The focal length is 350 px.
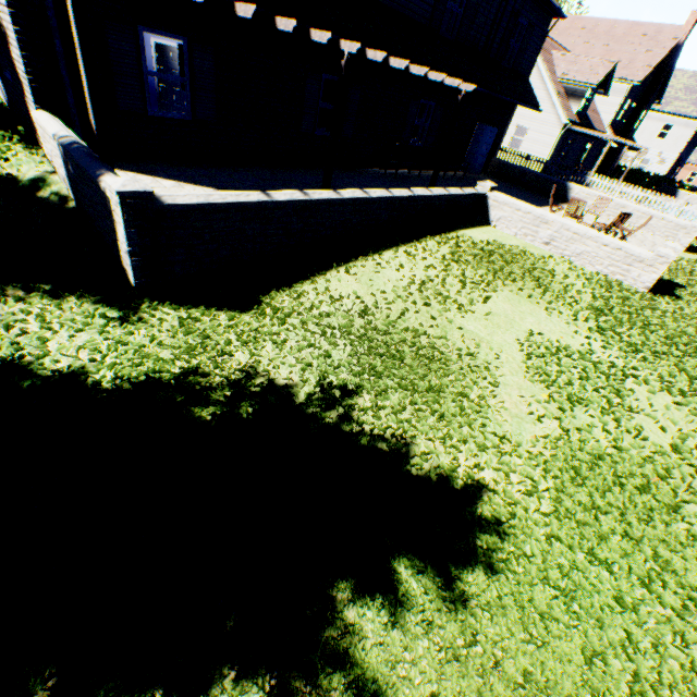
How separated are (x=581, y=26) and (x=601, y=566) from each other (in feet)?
150

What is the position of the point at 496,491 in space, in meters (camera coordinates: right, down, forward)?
(1.60, 1.55, 3.78)

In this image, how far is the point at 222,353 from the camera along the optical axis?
4.76m

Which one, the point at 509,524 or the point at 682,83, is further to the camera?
the point at 682,83

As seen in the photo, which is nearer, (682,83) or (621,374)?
(621,374)

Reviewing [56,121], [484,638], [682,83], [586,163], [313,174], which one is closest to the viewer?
[484,638]

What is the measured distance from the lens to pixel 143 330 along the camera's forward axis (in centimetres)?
496

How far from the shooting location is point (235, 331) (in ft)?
16.9

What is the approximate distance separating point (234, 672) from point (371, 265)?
20.8 ft

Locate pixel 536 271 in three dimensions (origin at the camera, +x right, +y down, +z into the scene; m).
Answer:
(4.39, -1.79, 8.14)

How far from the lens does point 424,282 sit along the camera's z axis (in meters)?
6.88

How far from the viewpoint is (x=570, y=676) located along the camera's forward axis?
271 cm

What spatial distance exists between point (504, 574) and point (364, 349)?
3.13 meters

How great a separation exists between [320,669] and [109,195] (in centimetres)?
576

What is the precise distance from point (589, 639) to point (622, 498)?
1675 mm

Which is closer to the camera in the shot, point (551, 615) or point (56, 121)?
point (551, 615)

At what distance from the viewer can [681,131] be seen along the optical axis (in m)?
38.6

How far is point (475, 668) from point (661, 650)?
1.62 m

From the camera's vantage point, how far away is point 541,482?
395 cm

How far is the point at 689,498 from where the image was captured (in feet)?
13.1

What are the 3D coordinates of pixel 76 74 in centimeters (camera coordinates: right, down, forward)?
(-549, -553, 704)

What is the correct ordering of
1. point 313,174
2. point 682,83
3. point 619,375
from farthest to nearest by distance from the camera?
point 682,83, point 313,174, point 619,375

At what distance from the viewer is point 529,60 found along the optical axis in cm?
1681
